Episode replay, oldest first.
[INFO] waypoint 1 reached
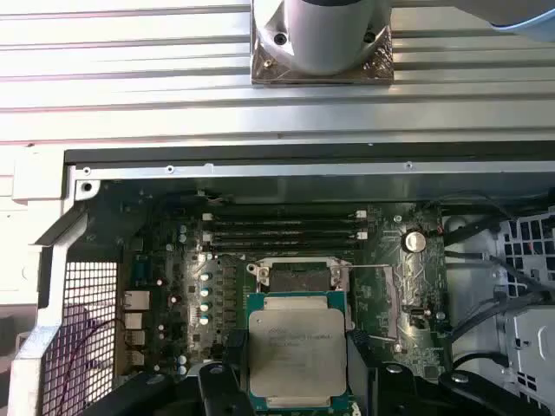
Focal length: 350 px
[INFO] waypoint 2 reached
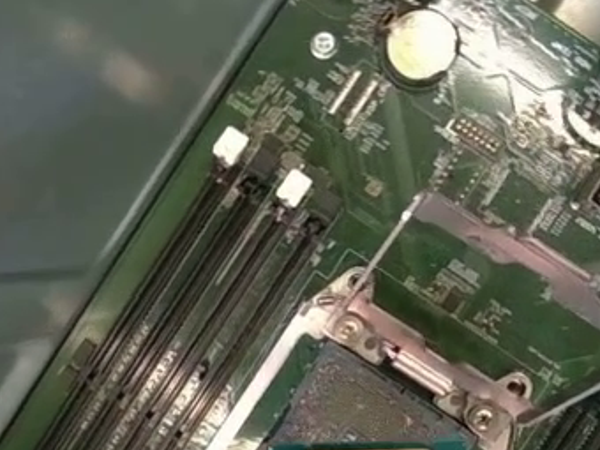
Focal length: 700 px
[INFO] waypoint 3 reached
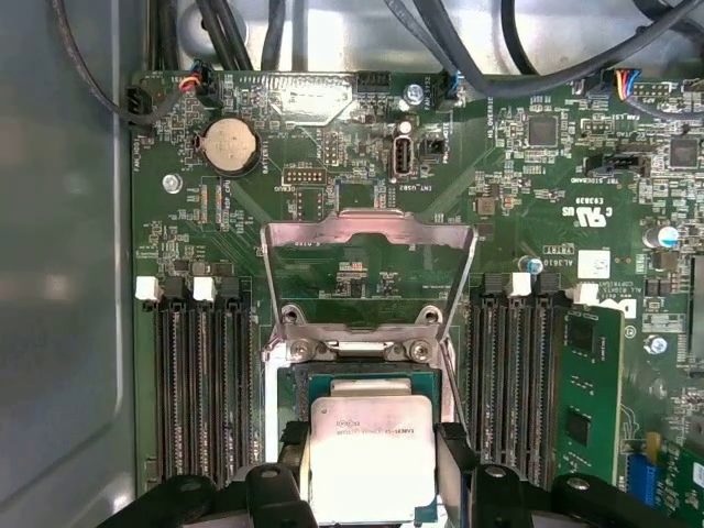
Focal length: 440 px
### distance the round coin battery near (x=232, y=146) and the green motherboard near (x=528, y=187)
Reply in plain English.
My estimate is 11.7cm.

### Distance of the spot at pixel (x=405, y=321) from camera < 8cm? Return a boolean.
false

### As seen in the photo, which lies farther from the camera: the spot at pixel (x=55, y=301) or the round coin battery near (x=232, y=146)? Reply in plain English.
The more distant is the round coin battery near (x=232, y=146).

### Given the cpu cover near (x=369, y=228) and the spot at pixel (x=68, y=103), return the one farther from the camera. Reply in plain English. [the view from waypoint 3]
Probably the cpu cover near (x=369, y=228).

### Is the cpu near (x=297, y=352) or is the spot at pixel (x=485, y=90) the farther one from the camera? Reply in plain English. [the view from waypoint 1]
The spot at pixel (x=485, y=90) sits farther back.

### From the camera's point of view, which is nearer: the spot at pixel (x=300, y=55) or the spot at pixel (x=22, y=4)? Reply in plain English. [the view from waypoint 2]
The spot at pixel (x=22, y=4) is closer to the camera.

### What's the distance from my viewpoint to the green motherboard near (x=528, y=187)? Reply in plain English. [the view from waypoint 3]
Its depth is about 17.4cm.

